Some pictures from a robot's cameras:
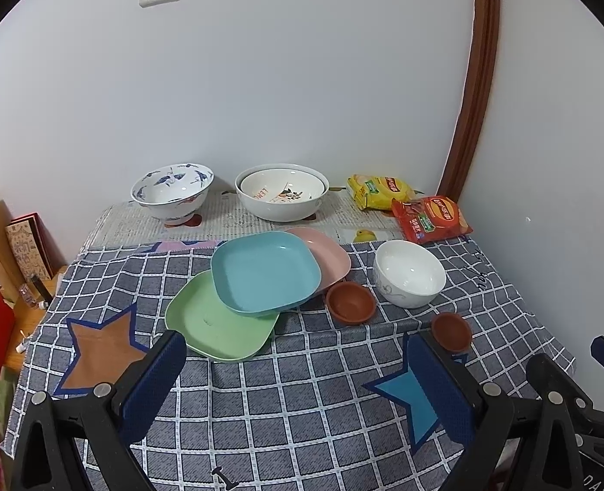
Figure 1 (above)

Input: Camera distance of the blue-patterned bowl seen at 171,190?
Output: That's 22.1 inches.
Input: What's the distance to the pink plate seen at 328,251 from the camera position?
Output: The depth is 18.2 inches.
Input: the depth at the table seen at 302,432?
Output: 9.5 inches, roughly.
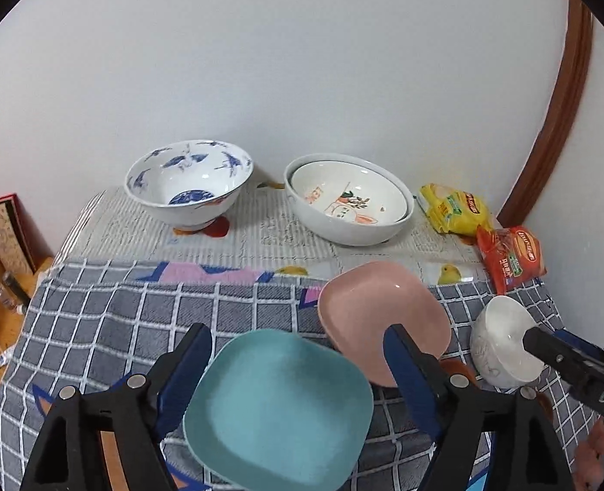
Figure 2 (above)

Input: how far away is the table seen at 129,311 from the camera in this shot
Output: Close to 9.4 inches.
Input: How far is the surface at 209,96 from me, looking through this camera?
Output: Maybe 14.0 inches.
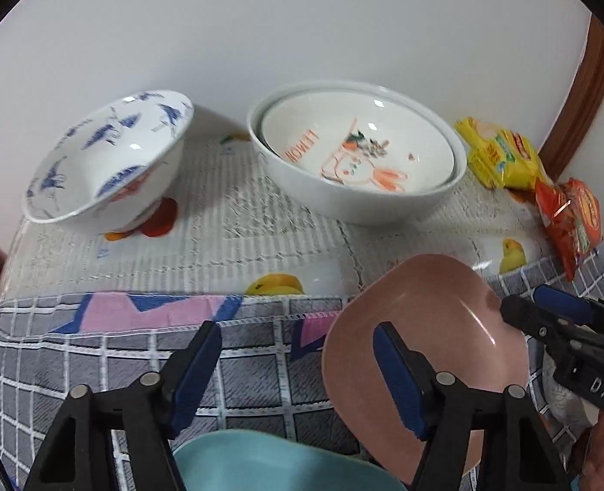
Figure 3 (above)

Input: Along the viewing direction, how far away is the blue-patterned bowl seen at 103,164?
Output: Around 9.1 inches.
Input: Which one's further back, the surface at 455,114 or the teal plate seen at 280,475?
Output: The surface at 455,114 is the farther one.
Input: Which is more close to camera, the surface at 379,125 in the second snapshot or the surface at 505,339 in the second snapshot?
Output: The surface at 505,339 in the second snapshot is the nearer one.
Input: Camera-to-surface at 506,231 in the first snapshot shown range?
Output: Close to 22.3 inches.
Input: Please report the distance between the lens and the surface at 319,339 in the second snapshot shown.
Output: Roughly 10.5 inches from the viewpoint.
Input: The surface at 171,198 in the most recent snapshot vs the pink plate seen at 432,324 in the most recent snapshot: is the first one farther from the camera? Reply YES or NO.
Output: YES.
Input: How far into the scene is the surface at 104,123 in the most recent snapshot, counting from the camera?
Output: The surface at 104,123 in the most recent snapshot sits about 8.5 inches away.
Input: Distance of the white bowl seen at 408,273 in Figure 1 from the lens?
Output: About 17.0 inches.
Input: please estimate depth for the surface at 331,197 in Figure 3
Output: It's roughly 6.7 inches from the lens.
